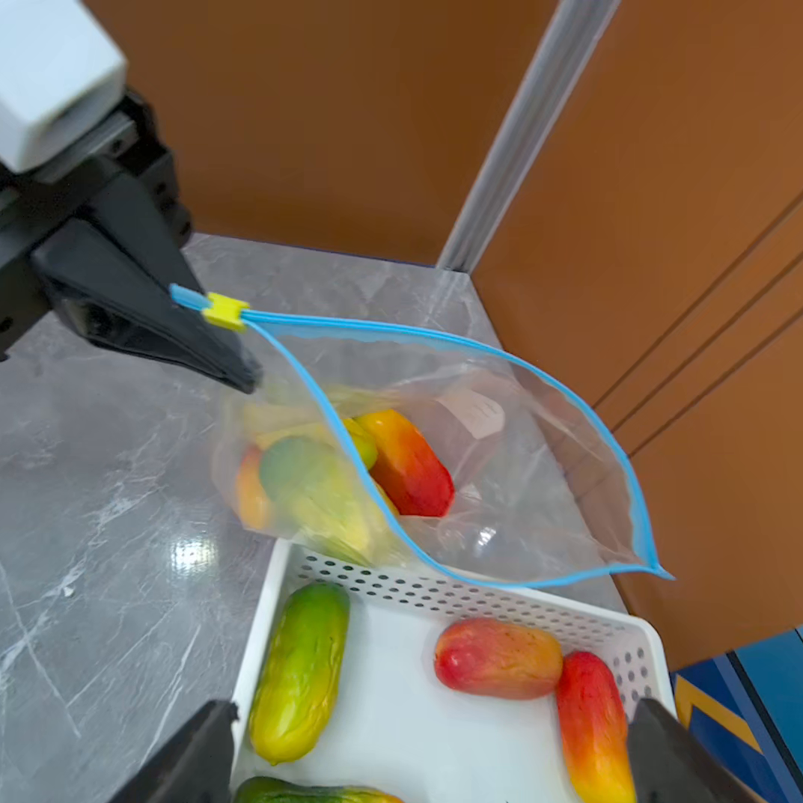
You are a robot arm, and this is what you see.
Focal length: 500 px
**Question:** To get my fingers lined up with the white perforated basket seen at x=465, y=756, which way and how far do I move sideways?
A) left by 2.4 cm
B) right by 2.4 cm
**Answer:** B

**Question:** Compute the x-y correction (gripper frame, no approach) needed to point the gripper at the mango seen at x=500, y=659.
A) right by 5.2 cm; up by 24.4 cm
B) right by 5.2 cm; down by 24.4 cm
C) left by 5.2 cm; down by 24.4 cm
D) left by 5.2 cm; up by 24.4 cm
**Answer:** B

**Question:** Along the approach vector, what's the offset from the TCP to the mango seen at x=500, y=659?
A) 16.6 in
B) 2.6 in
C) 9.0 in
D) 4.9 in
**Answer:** C

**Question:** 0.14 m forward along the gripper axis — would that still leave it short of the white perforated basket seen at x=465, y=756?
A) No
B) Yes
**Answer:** B

